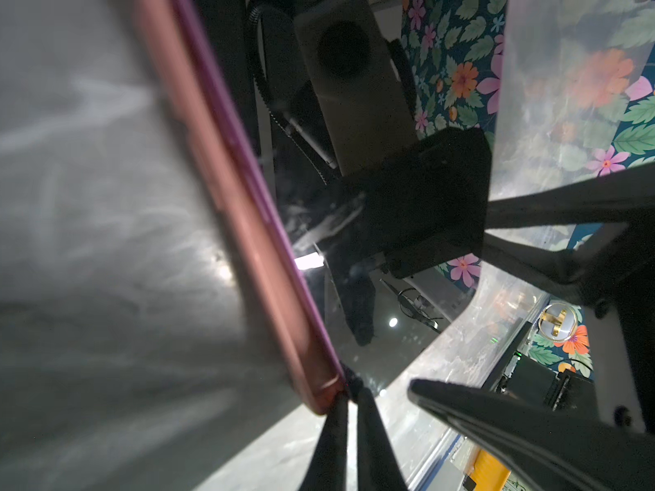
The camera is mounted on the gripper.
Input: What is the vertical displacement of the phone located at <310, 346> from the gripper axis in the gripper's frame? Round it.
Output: Shift 0.03 metres up to line up.
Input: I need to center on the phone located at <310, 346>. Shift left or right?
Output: Left for the phone located at <310, 346>.
